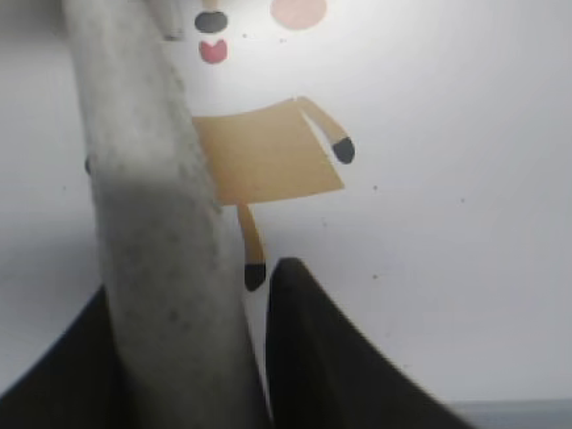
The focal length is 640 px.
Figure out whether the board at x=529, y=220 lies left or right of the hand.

With respect to the fingers, the board at x=529, y=220 is located on the right.

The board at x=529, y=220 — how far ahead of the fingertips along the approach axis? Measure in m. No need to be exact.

Along where the gripper points, the separation between its tips and the board at x=529, y=220 is 0.04 metres.

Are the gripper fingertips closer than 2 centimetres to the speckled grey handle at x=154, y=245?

no

